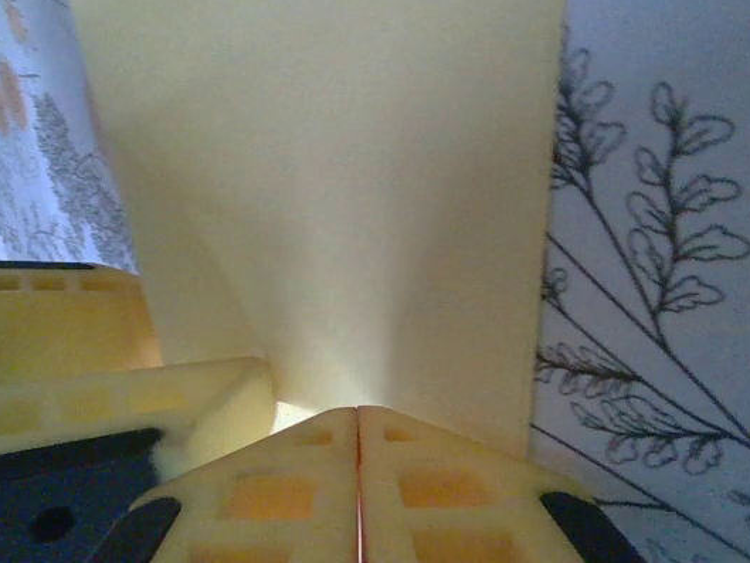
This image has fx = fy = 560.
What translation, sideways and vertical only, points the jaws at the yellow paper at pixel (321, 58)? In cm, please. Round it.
Adjust 1 cm left and 6 cm up.

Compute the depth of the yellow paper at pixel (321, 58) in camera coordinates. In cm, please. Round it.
8 cm from the camera.

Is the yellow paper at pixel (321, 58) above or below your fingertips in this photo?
The yellow paper at pixel (321, 58) appears above the fingertips in the photo.

